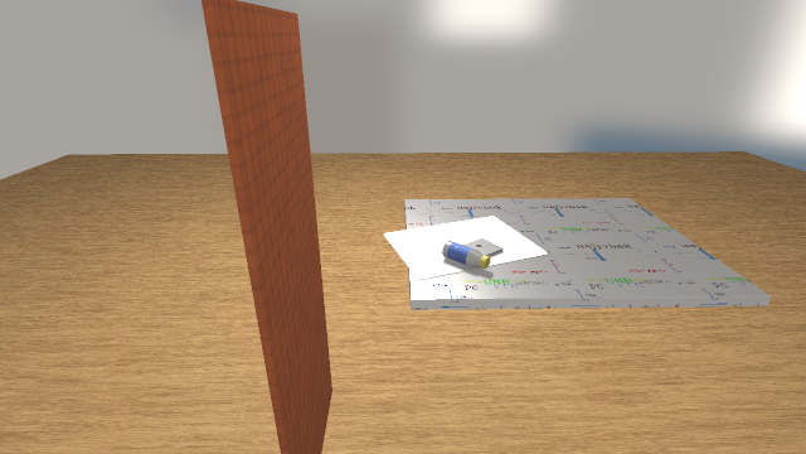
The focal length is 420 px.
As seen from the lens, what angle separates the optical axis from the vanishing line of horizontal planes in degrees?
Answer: 25
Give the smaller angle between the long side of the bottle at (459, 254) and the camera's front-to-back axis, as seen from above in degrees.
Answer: 51
